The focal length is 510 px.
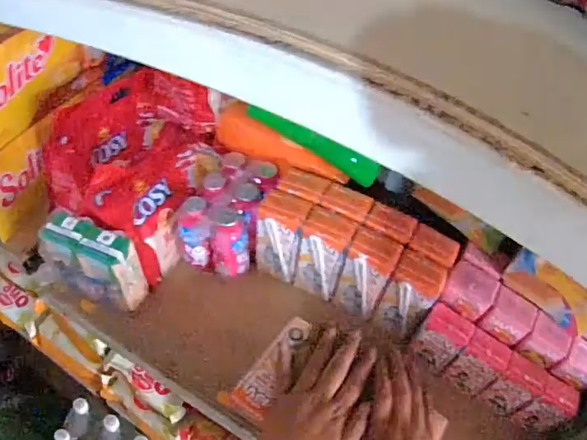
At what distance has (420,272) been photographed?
508 mm

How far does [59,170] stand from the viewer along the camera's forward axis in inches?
23.04

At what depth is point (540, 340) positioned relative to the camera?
48.6cm

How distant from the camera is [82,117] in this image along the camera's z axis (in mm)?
584

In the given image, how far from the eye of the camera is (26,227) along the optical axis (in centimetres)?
59.5

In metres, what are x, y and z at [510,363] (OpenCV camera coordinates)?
(0.235, 0.141, 0.492)

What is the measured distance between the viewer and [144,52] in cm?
21.9

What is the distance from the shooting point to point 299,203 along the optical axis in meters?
0.544

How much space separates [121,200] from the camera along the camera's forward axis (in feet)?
1.747

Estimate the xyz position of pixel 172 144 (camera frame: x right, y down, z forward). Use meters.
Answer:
(-0.141, -0.093, 0.592)

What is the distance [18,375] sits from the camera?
126.7 centimetres

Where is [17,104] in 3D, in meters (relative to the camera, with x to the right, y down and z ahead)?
(-0.313, -0.151, 0.525)
